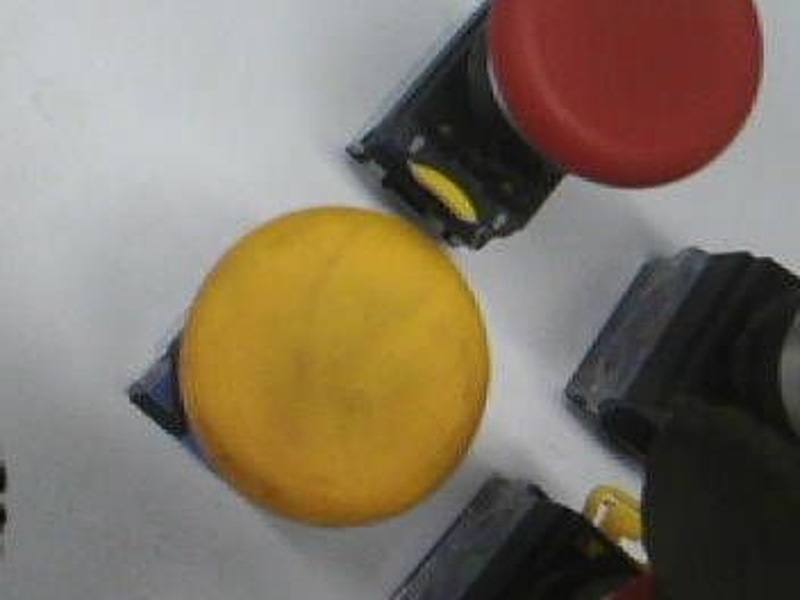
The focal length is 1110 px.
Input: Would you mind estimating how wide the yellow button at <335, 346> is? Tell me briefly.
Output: Measured across, the yellow button at <335, 346> comes to 3.8 cm.
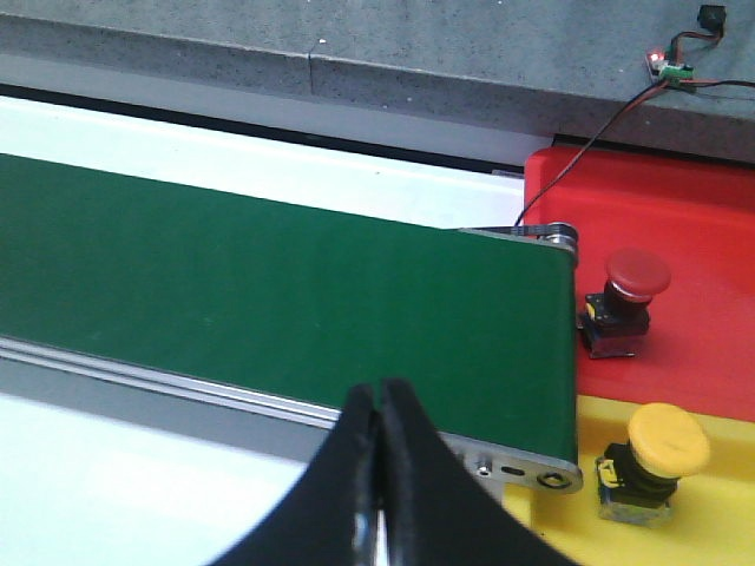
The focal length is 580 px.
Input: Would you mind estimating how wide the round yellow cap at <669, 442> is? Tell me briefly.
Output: Measured across, the round yellow cap at <669, 442> comes to 3.7 cm.
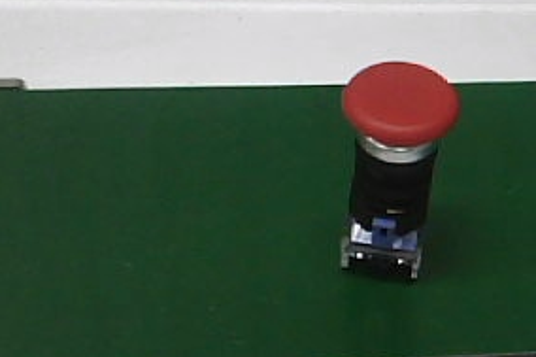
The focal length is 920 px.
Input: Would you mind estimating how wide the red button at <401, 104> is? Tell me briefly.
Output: Measured across, the red button at <401, 104> comes to 3.7 cm.
